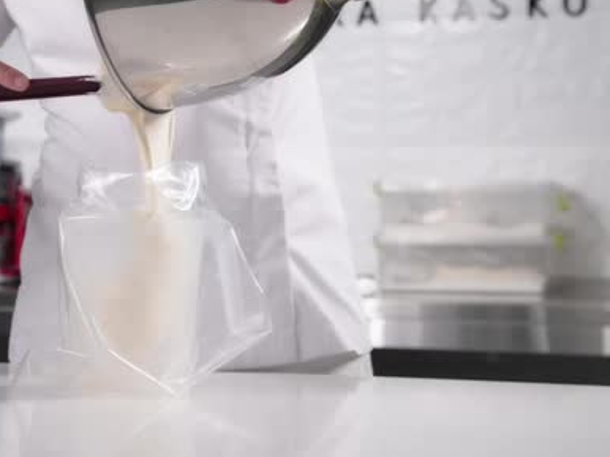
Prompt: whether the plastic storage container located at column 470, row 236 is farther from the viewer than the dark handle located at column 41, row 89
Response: Yes.

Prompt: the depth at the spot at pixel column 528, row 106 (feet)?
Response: 10.5 ft.

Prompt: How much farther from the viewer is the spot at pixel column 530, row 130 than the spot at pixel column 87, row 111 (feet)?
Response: 4.2 ft.

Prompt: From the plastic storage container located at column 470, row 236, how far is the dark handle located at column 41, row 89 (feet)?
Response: 5.2 ft.

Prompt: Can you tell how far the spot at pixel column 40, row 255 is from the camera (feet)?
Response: 6.2 ft.

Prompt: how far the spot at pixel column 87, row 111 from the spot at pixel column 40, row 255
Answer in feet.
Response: 0.6 ft.

